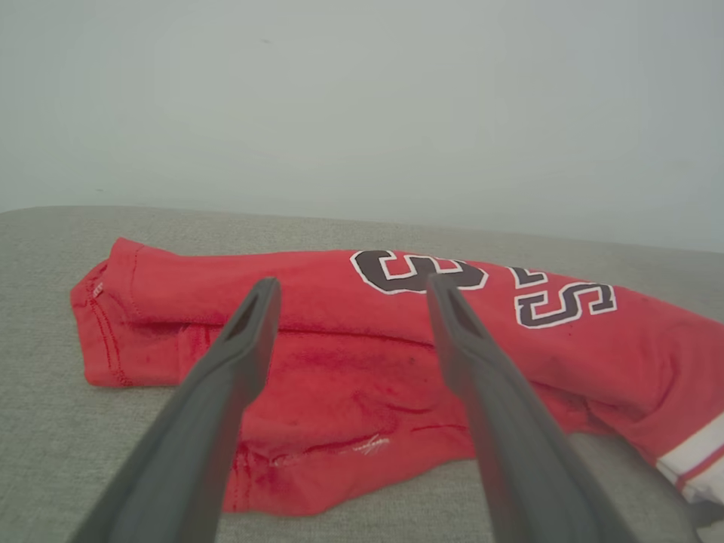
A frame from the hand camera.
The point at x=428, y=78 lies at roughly 48.2cm from the camera.
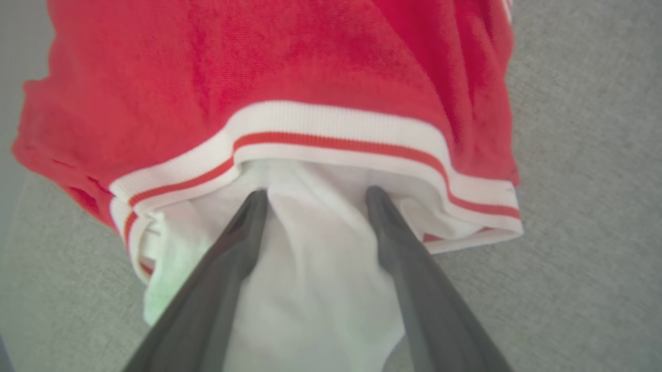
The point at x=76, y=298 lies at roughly 13.9cm from the camera.
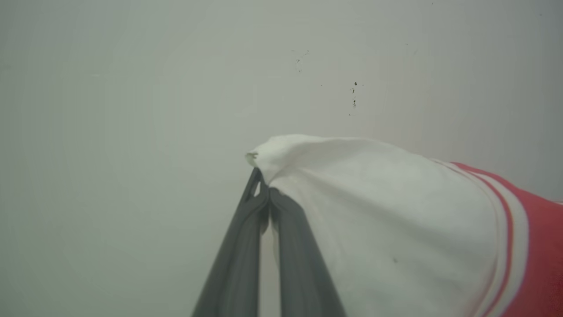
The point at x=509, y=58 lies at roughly 39.4cm from the camera.
